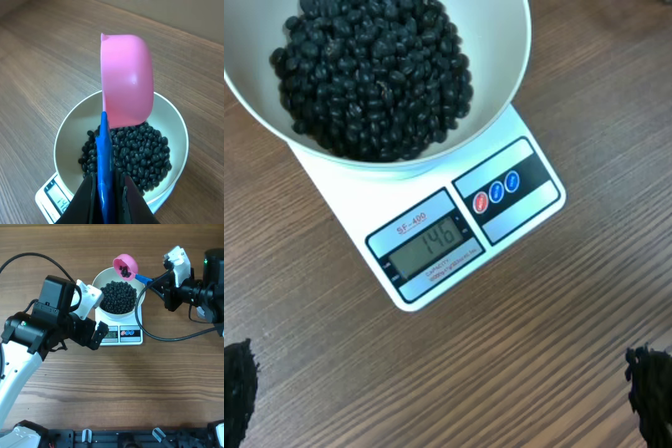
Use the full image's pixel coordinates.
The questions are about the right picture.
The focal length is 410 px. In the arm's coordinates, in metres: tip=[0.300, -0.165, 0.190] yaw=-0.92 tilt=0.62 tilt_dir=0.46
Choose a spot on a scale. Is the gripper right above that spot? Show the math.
Scale: pixel (532, 204)
Spot straight below the gripper: (416, 313)
Gap right in the picture ≈ 0.085 m
Gap up in the picture ≈ 0.079 m
Picture right, in the arm's axes = (cos(yaw), sin(yaw)) = (cos(-0.92), sin(-0.92)) = (0.606, -0.796)
Picture up, in the arm's axes = (-sin(yaw), cos(yaw)) = (0.796, 0.606)
Move = gap right * picture right + gap up * picture up = 0.085 * (0.606, -0.796) + 0.079 * (0.796, 0.606) = (0.114, -0.020) m
Goal = tip + move = (0.300, -0.165) + (0.114, -0.020) = (0.414, -0.185) m
Distance to move = sqrt(0.114^2 + (-0.020)^2) = 0.116 m
Lined up (within 0.02 m)? 0.116 >= 0.02, so no
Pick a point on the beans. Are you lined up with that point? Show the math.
Beans: pixel (369, 69)
Spot straight below the gripper: (416, 313)
Gap right in the picture ≈ -0.033 m
Gap up in the picture ≈ 0.151 m
Picture right, in the arm's axes = (cos(yaw), sin(yaw)) = (cos(-0.92), sin(-0.92)) = (0.606, -0.796)
Picture up, in the arm's axes = (-sin(yaw), cos(yaw)) = (0.796, 0.606)
Move = gap right * picture right + gap up * picture up = -0.033 * (0.606, -0.796) + 0.151 * (0.796, 0.606) = (0.100, 0.118) m
Goal = tip + move = (0.300, -0.165) + (0.100, 0.118) = (0.400, -0.047) m
Distance to move = sqrt(0.100^2 + 0.118^2) = 0.155 m
Lined up (within 0.02 m)? 0.155 >= 0.02, so no
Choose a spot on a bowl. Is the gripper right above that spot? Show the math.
Bowl: pixel (252, 101)
Spot straight below the gripper: (416, 313)
Gap right in the picture ≈ -0.089 m
Gap up in the picture ≈ 0.111 m
Picture right, in the arm's axes = (cos(yaw), sin(yaw)) = (cos(-0.92), sin(-0.92)) = (0.606, -0.796)
Picture up, in the arm's axes = (-sin(yaw), cos(yaw)) = (0.796, 0.606)
Move = gap right * picture right + gap up * picture up = -0.089 * (0.606, -0.796) + 0.111 * (0.796, 0.606) = (0.034, 0.138) m
Goal = tip + move = (0.300, -0.165) + (0.034, 0.138) = (0.334, -0.027) m
Distance to move = sqrt(0.034^2 + 0.138^2) = 0.142 m
Lined up (within 0.02 m)? 0.142 >= 0.02, so no
